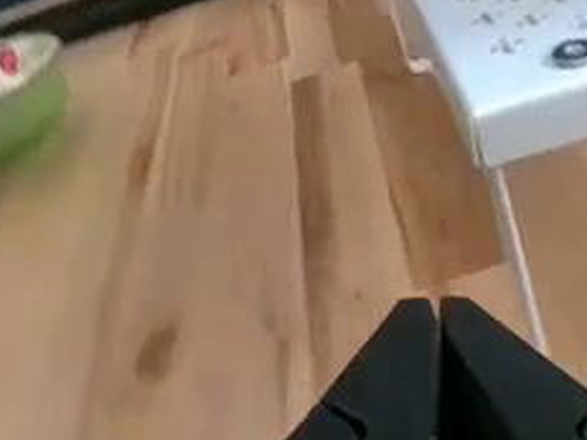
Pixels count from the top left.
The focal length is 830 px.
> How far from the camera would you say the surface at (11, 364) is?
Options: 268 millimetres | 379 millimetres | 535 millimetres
379 millimetres
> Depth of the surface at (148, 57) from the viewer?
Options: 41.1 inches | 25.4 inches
25.4 inches
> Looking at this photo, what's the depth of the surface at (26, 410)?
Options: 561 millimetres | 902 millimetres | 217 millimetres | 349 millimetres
349 millimetres
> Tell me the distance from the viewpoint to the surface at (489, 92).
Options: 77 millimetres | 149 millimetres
149 millimetres
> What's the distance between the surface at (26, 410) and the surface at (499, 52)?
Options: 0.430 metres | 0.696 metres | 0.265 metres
0.265 metres
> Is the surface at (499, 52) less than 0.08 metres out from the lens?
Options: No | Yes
No
